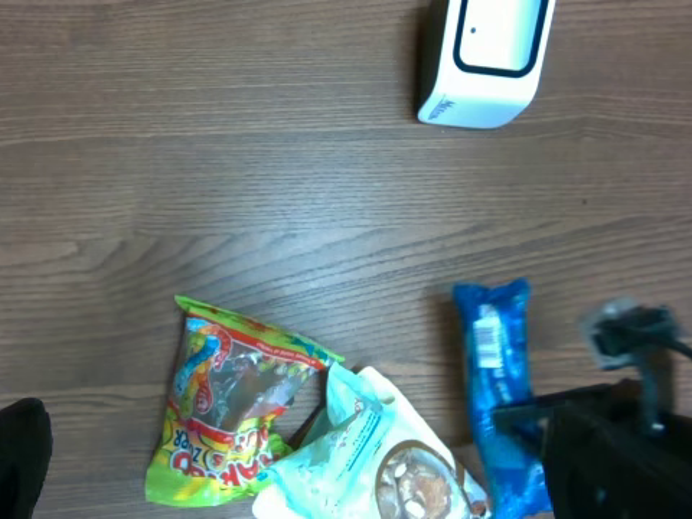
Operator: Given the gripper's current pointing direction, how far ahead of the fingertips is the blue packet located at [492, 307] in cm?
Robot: 24.7 centimeters
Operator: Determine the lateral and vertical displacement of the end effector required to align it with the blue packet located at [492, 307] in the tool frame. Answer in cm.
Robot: right 16.0 centimeters, down 12.5 centimeters
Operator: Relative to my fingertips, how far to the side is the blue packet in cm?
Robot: right 16.0 centimeters
